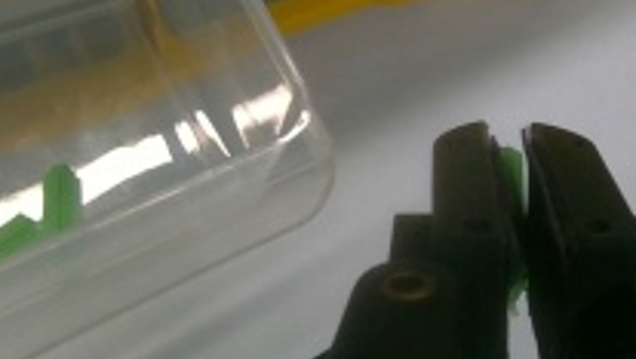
Depth reading at the surface at (7,200)?
28.3 cm or so.

From the camera, how far is the surface at (330,265)?
Approximately 29.6 cm.

In this image, which is closer: the surface at (619,87) or the surface at (84,118)?
Should be the surface at (84,118).

Answer this for the image: the surface at (573,339) closer to the camera than the surface at (170,44)? Yes or no?
yes

